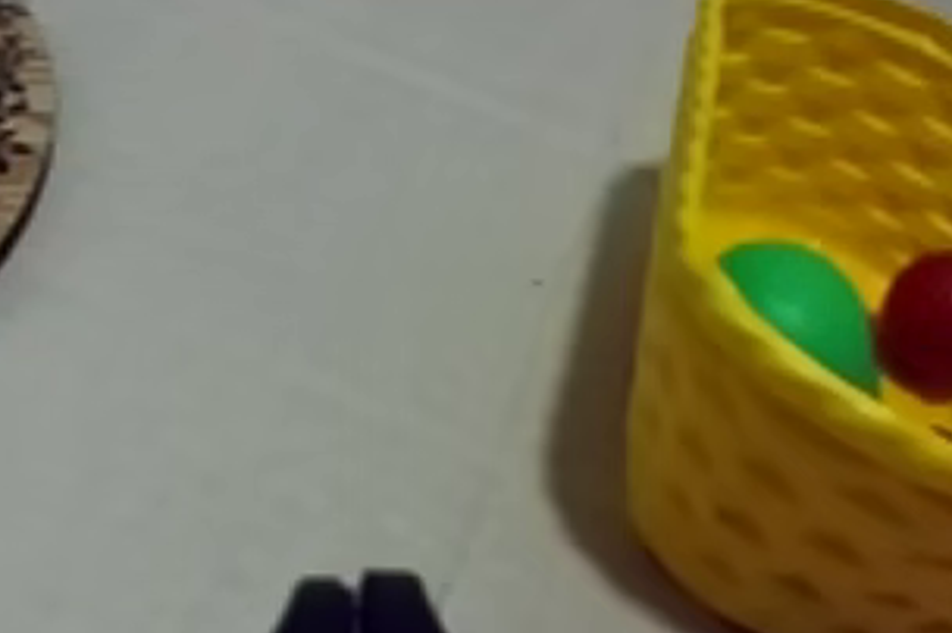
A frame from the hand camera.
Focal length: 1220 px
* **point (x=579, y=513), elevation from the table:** 0.0 cm.
